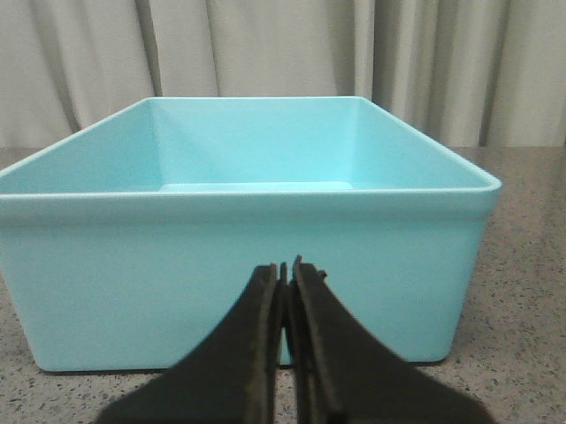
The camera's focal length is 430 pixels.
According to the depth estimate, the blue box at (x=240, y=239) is 19.6 centimeters from the camera.
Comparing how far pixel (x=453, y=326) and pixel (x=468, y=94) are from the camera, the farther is pixel (x=468, y=94).
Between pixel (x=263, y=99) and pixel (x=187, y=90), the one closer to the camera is pixel (x=263, y=99).
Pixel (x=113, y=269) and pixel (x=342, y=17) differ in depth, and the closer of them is pixel (x=113, y=269).
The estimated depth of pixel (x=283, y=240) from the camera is 19.8 centimeters.
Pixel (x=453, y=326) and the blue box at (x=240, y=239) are 12.1 centimeters apart.
